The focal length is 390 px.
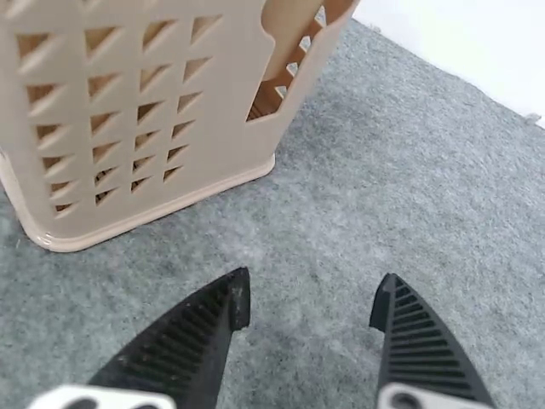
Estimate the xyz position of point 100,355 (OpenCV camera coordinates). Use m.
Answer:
(-0.071, 0.064, 0.166)

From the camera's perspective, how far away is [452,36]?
1.168 feet

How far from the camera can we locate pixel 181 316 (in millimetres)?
101

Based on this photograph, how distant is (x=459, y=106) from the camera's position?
32.4 centimetres

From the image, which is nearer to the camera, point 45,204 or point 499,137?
point 45,204

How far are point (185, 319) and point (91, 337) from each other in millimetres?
92

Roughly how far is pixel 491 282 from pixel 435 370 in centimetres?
17.5

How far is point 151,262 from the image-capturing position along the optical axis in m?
0.191

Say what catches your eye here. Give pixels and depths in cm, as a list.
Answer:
- basket (145,110): 14.4 cm

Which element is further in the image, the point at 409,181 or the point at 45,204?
the point at 409,181

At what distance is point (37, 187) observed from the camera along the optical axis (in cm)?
14.1

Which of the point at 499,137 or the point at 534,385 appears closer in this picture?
the point at 534,385

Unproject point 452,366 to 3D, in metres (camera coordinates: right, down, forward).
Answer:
(0.045, 0.039, 0.094)

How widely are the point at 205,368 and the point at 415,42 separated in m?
0.370

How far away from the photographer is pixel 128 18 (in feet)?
0.343

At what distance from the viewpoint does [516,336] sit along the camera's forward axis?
22.5 centimetres

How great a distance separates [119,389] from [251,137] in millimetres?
145

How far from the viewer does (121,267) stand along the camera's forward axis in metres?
0.186
